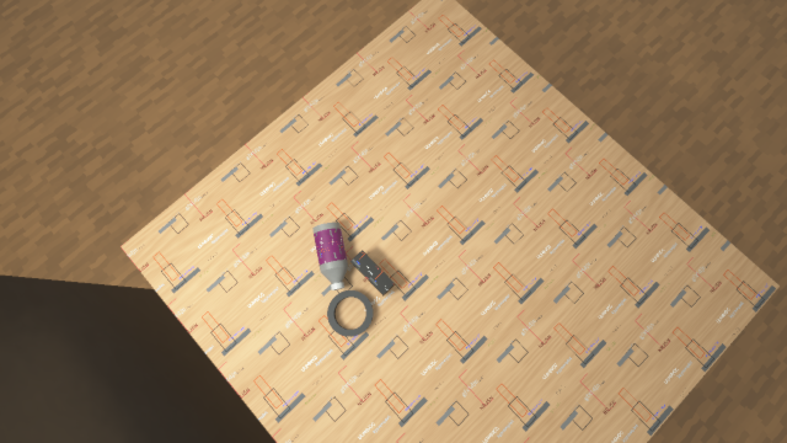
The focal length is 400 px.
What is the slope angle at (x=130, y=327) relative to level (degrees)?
90
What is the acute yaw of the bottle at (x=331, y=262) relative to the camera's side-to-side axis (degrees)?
78
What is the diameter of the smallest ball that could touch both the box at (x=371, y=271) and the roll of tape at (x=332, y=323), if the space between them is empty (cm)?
3.0
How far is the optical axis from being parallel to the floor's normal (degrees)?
13
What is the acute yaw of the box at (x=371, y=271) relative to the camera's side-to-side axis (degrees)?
46
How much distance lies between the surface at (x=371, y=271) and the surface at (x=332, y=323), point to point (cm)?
15.4
